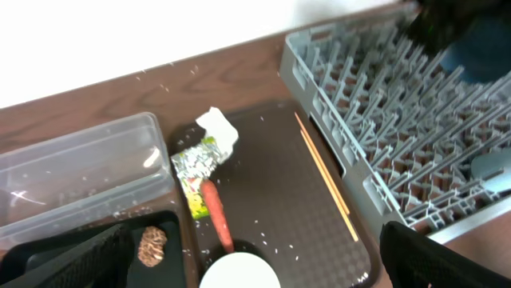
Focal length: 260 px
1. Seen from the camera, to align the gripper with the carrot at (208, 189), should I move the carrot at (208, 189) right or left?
Right.
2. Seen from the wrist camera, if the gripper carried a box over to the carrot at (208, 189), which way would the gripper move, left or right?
Left.
